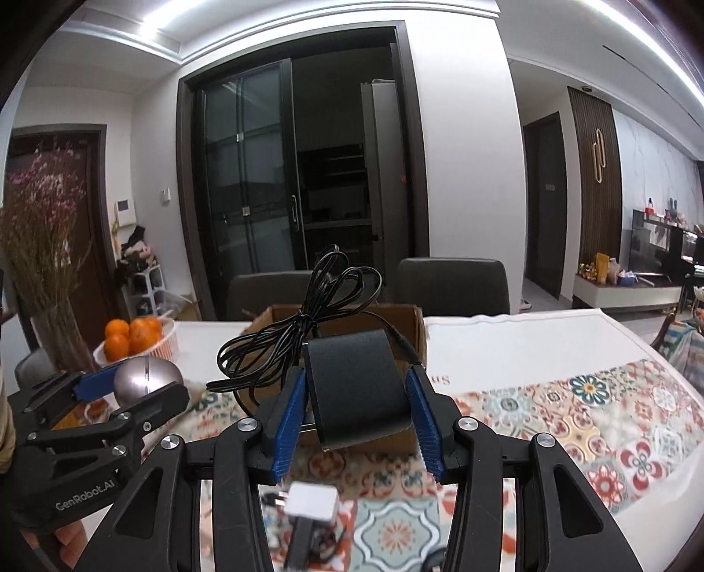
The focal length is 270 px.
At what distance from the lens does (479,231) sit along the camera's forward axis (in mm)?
1337

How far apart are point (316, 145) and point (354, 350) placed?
354.4cm

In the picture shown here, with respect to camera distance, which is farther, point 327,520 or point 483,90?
point 483,90

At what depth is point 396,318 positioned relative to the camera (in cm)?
37.8

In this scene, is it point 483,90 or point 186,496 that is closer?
point 186,496

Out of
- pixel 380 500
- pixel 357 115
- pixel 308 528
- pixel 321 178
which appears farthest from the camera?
pixel 321 178

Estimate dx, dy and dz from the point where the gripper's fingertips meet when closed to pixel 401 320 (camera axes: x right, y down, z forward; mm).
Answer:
(62, -13, 248)

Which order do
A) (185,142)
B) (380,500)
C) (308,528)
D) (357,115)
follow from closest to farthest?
(308,528) < (380,500) < (185,142) < (357,115)

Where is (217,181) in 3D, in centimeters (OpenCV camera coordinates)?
(-91.4, -79.7, 148.6)

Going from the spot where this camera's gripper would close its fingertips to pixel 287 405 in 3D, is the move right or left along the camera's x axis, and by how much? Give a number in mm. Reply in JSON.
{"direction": "left", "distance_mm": 24}

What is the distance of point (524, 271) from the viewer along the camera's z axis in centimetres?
324.9

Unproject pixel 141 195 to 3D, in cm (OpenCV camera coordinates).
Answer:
(-161.4, -80.9, 144.1)

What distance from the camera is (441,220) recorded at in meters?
1.341

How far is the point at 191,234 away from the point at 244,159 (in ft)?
1.999

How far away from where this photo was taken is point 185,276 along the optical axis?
1.634 meters

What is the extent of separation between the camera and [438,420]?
0.077 metres

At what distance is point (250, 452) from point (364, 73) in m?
3.660

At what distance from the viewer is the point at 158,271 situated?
1.591 m

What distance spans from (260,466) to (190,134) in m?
2.071

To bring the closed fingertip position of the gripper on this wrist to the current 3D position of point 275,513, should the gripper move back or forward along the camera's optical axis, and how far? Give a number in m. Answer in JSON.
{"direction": "forward", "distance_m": 0.087}

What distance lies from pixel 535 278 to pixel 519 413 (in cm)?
343.7

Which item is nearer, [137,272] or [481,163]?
[481,163]

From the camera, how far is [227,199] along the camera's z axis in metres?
1.530

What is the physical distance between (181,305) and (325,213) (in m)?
2.309

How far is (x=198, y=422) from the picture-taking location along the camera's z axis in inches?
14.37

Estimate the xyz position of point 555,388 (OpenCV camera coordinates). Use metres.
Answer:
(0.346, 0.148, 0.362)

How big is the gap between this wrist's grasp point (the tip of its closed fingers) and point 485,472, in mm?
83
